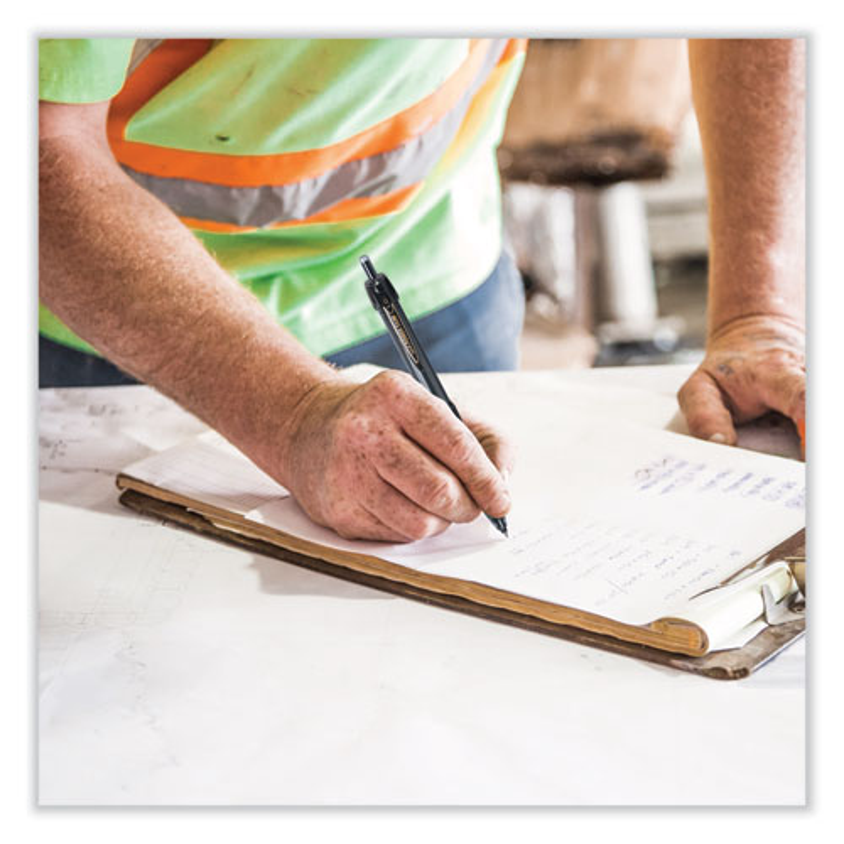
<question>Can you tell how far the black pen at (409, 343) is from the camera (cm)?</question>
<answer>Maybe 85.0 centimetres.</answer>
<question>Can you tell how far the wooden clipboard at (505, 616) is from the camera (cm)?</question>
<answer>Maybe 75.3 centimetres.</answer>
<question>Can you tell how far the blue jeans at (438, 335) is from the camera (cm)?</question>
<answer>Maybe 118.8 centimetres.</answer>
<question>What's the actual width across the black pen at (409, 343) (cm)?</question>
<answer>My estimate is 1.1 centimetres.</answer>
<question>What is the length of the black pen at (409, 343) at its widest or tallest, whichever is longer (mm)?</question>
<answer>Looks like 151 millimetres.</answer>
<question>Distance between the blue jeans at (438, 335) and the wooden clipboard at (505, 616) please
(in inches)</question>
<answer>Best guess: 18.0 inches.</answer>
